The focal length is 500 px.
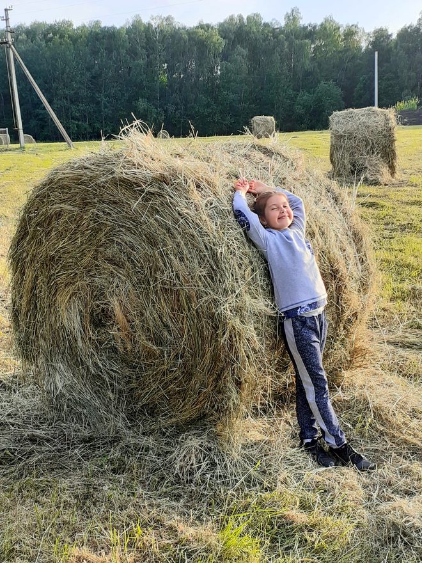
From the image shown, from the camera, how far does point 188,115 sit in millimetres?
54375

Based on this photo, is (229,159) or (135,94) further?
(135,94)

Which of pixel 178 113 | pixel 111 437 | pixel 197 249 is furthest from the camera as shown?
pixel 178 113

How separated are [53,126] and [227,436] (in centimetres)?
5033

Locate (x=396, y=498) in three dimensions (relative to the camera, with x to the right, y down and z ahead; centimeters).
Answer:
(97, 113, 261)

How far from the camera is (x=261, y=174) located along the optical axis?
11.2 ft

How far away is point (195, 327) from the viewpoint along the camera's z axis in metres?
2.89

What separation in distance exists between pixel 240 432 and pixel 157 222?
4.44 ft

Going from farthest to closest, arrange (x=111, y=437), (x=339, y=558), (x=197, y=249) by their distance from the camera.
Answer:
(x=111, y=437), (x=197, y=249), (x=339, y=558)

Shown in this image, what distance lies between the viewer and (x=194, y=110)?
55000mm

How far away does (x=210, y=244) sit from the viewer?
2758 millimetres

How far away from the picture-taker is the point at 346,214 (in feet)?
12.7

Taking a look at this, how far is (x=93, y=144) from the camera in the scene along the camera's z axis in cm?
331

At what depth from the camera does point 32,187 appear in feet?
11.5

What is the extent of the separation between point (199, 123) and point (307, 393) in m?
52.4

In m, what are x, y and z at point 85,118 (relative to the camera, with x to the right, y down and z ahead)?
(-13.18, -17.16, 52.62)

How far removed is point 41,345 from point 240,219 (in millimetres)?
1773

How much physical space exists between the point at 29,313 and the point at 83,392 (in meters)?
0.71

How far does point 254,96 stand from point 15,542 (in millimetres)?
62132

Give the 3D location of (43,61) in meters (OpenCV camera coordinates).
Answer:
(-18.78, -24.74, 56.03)

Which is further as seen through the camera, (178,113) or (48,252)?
(178,113)

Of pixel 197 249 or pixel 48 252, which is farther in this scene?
pixel 48 252

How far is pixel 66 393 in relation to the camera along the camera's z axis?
11.5 ft
